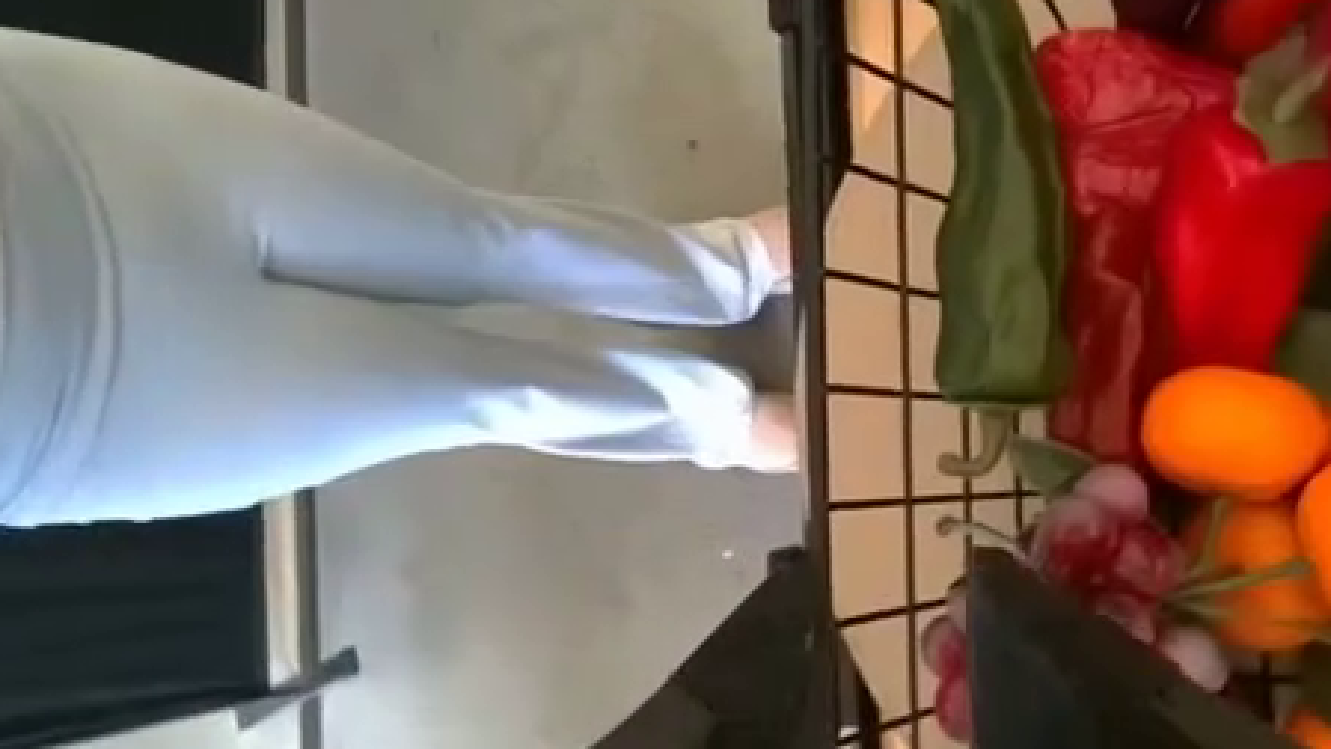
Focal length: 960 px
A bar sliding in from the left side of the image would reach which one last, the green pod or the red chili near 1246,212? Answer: The red chili
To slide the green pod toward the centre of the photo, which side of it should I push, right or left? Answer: Right
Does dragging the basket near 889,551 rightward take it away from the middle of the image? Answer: Yes
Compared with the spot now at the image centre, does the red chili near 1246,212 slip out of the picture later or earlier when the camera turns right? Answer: Later
